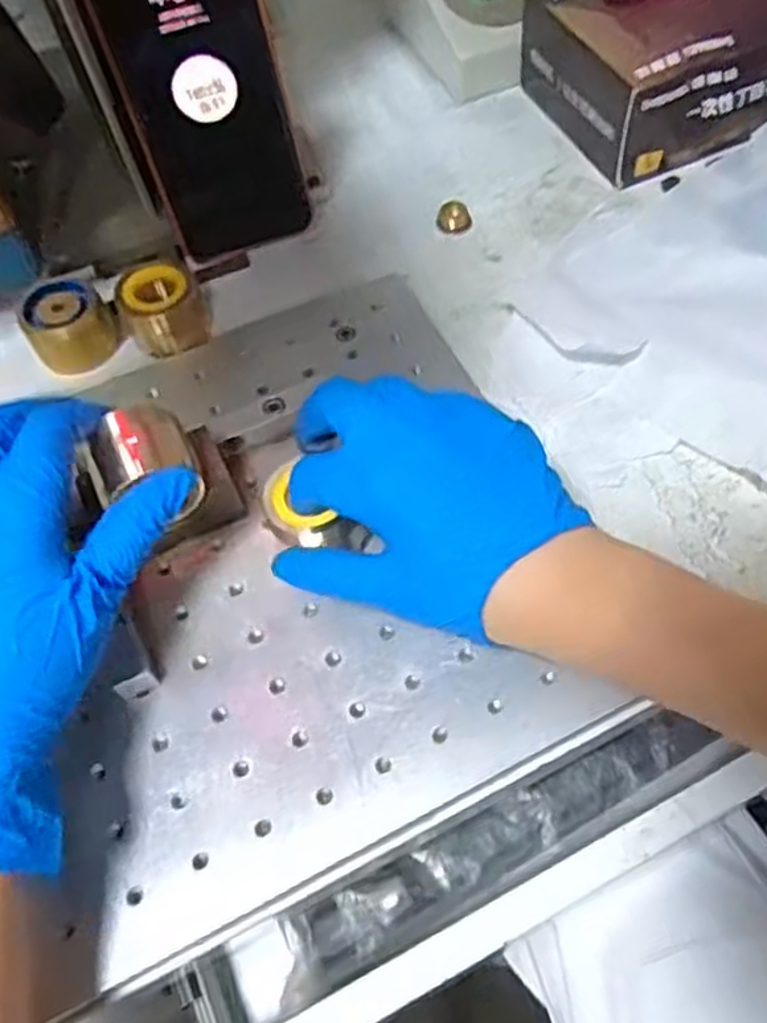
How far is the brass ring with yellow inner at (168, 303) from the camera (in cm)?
43.8
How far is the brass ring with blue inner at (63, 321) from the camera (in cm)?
43.4
